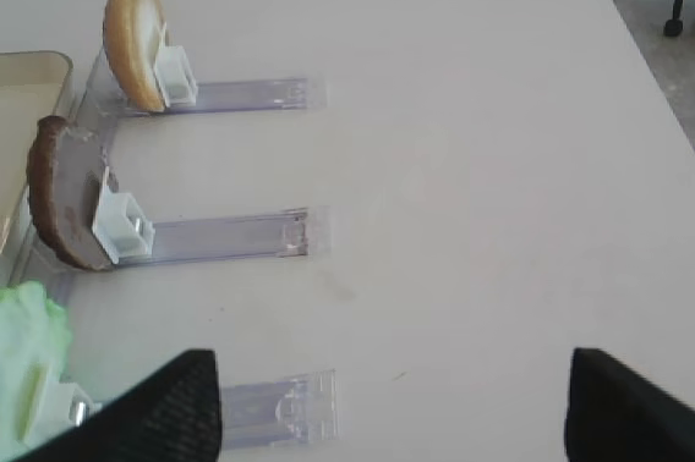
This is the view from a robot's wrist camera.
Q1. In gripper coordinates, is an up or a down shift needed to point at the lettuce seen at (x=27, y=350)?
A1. down

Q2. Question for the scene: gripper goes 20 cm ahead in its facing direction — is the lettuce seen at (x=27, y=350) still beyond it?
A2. no

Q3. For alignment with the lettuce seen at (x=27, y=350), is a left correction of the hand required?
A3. yes

